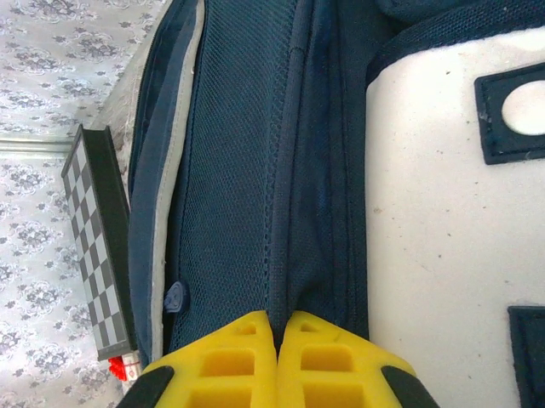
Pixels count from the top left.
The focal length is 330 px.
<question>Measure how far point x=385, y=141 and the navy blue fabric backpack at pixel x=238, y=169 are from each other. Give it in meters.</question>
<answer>About 0.047 m</answer>
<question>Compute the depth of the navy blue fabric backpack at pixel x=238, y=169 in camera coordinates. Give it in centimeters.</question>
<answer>About 11.0 cm</answer>
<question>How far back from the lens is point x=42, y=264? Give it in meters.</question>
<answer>About 0.622 m</answer>
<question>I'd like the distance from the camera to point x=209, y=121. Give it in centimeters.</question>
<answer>About 12.0 cm</answer>
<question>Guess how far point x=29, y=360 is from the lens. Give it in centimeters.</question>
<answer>About 57.5 cm</answer>
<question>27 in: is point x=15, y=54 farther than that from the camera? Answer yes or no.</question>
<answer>No</answer>
